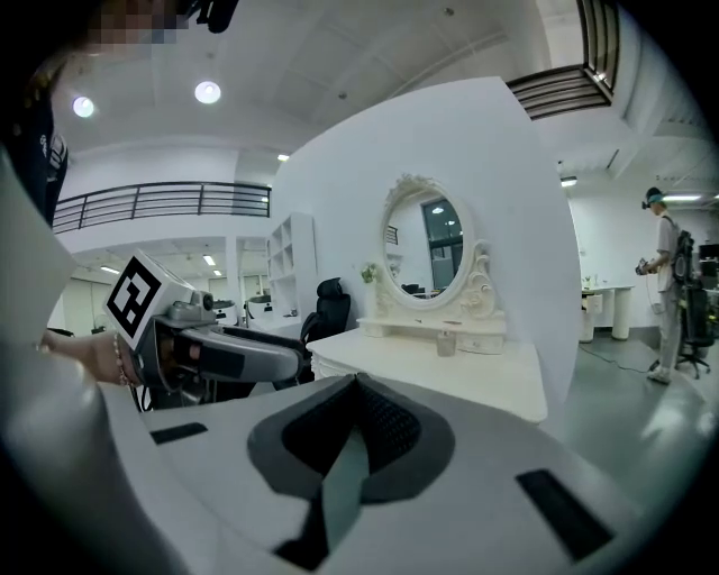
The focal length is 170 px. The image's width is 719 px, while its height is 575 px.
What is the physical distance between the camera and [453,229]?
0.700 metres

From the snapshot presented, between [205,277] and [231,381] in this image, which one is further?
[205,277]

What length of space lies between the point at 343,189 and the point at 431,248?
3.171ft

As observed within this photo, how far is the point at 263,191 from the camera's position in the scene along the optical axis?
3445mm

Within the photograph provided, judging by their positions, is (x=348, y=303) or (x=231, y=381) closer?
(x=231, y=381)

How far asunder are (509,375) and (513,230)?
1.745ft

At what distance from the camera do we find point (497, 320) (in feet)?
1.849

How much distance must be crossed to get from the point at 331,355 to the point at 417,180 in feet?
3.026

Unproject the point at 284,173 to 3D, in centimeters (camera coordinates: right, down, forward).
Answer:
(-133.2, -207.7, 255.0)

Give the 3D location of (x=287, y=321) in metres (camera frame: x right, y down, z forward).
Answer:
(-0.774, 0.341, 1.723)

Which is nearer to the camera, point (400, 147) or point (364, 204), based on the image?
point (400, 147)

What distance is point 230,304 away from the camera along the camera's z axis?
232.3 centimetres

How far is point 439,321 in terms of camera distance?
2.298 feet

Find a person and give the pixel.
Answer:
(672, 298)

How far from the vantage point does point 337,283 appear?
1345mm

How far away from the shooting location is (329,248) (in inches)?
60.53

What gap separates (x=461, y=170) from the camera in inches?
24.43

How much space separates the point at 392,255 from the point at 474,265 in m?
0.467
